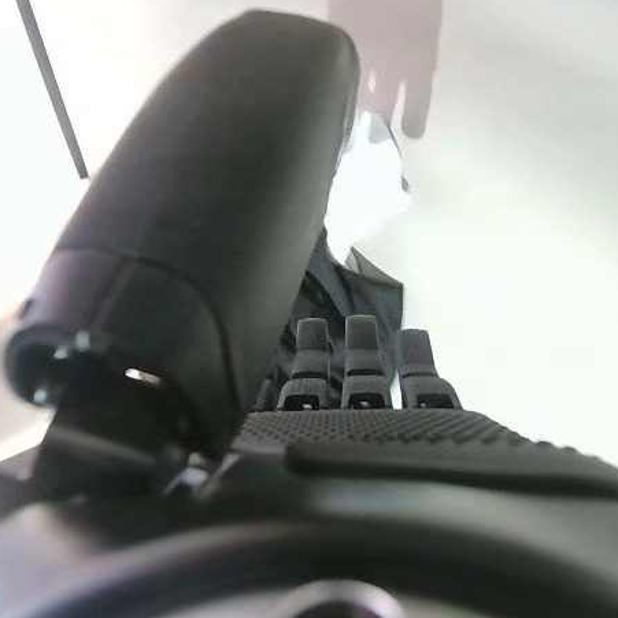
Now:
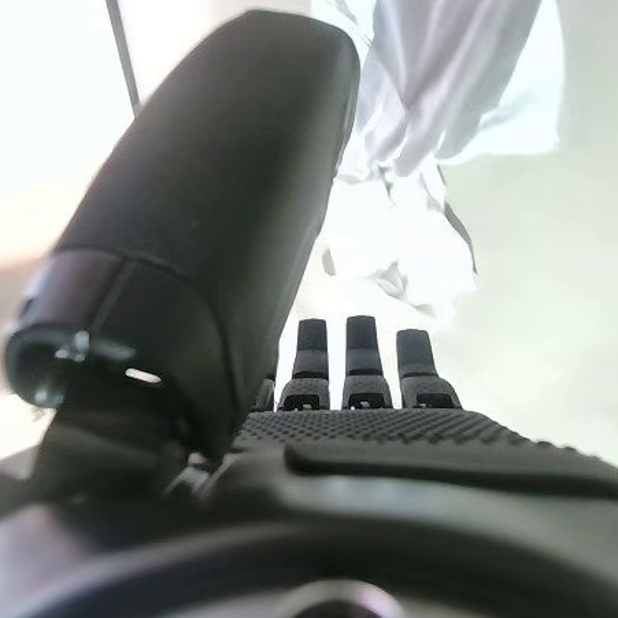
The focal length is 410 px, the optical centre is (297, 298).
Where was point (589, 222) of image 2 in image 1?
[448, 295]
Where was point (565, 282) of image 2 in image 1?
[441, 338]
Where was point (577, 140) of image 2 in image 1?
[429, 238]
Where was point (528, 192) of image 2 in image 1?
[404, 273]
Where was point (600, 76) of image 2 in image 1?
[437, 195]
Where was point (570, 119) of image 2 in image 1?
[422, 224]
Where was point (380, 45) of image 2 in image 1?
hidden
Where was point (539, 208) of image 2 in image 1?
[414, 285]
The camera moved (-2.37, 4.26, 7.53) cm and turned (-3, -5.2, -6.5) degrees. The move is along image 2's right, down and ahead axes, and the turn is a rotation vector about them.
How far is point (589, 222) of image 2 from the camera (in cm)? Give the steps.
In image 1: (448, 295)
Lens distortion: small
Without the rotation = (448, 295) rotated by (3, 5.2, 6.5) degrees = (492, 293)
Shift in x = 492 - 589 = -97 px
Pixels from centre = 492 - 297 = 195 px
Depth = (focal length * move right - pixels from centre * move ahead) / shift = (410 * (-2.37) - 195 * 7.53) / (-97) = (-971.7 - 1468.35) / (-97) = -2440.05 / (-97) = 25.2 cm
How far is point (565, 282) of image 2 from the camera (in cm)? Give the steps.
In image 1: (441, 338)
Lens distortion: small
Without the rotation = (441, 338) rotated by (3, 5.2, 6.5) degrees = (479, 336)
Shift in x = 479 - 565 = -86 px
Pixels from centre = 479 - 297 = 182 px
Depth = (focal length * move right - pixels from centre * move ahead) / shift = (410 * (-2.37) - 182 * 7.53) / (-86) = (-971.7 - 1370.46) / (-86) = -2342.16 / (-86) = 27.2 cm
